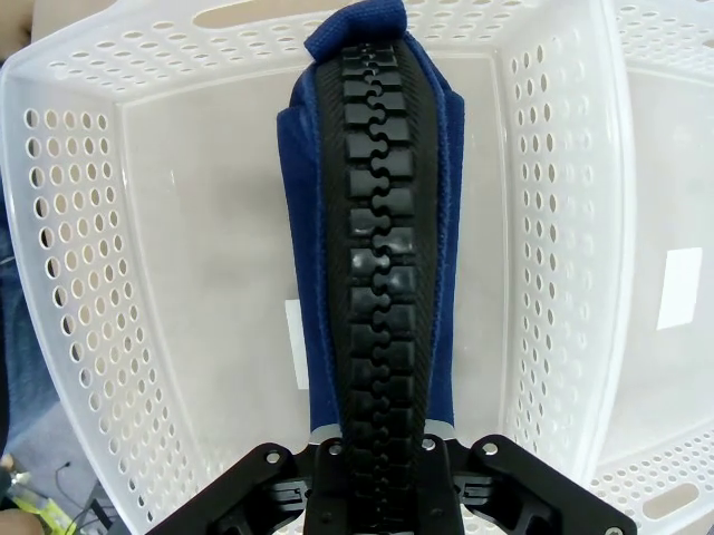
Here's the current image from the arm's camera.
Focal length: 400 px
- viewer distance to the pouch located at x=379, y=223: 78 mm.
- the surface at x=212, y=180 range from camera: 176 mm.
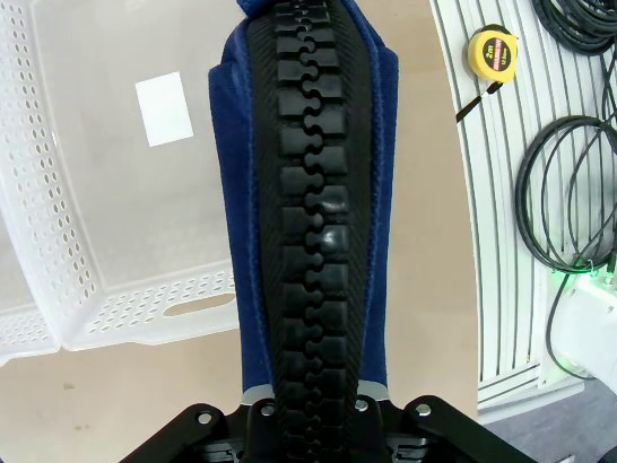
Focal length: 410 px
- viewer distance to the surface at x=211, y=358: 345 mm.
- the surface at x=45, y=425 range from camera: 351 mm.
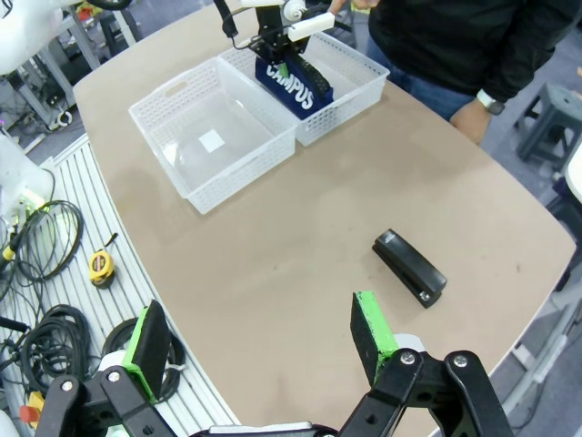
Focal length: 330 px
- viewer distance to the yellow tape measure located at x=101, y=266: 621 mm.
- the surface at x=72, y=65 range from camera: 2094 mm.
